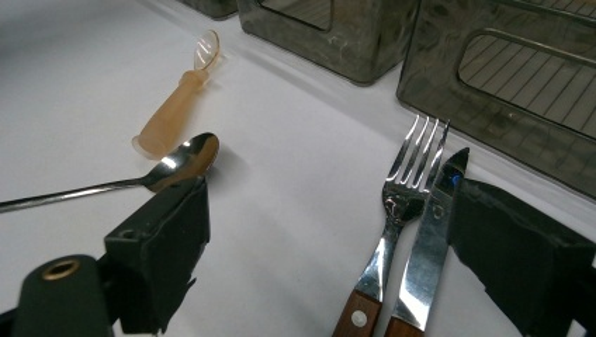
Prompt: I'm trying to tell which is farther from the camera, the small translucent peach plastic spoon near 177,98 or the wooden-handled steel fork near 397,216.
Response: the small translucent peach plastic spoon

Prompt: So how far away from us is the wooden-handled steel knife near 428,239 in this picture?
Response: roughly 14.0 cm

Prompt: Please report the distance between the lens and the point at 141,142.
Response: roughly 18.1 cm

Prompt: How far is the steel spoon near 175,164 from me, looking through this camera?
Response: roughly 16.6 cm

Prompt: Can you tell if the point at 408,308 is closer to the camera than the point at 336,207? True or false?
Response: true

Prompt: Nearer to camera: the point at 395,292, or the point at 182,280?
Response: the point at 182,280

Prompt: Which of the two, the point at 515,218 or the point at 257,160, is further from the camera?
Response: the point at 257,160

